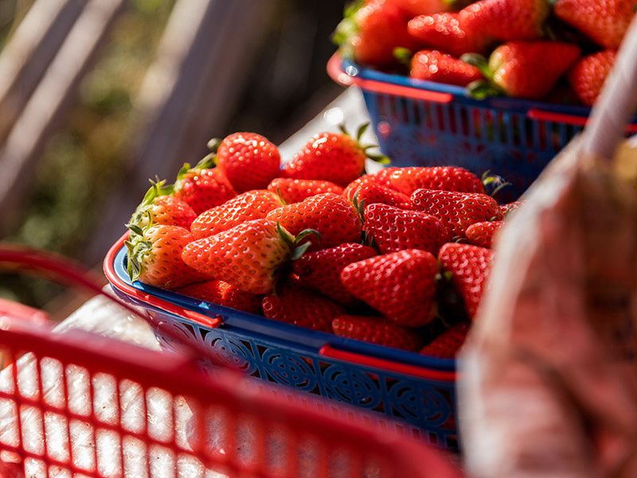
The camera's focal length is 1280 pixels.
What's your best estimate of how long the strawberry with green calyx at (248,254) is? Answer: approx. 56 mm
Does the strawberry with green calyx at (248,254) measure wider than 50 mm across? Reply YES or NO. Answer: NO
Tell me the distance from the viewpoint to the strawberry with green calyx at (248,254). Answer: approx. 525 mm
